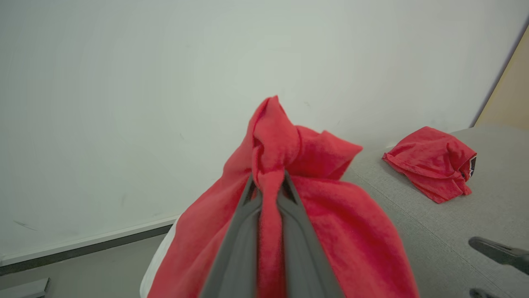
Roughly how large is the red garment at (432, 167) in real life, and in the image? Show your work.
Physical span ≈ 13.3 cm
Endpoints: (416, 187), (456, 138)
Span in pixels = √((456 - 416)² + (187 - 138)²) = 63 px
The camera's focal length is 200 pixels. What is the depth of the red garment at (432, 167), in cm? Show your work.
Distance from the camera = focal length × physical span / span in pixels = 200 × 13.3 / 63 = 42.2 cm
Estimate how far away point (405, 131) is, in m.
1.035
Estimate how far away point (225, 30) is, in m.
0.497
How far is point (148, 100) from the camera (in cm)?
50.2
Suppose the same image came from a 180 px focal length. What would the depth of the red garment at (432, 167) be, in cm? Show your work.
Distance from the camera = focal length × physical span / span in pixels = 180 × 13.3 / 63 = 38.0 cm
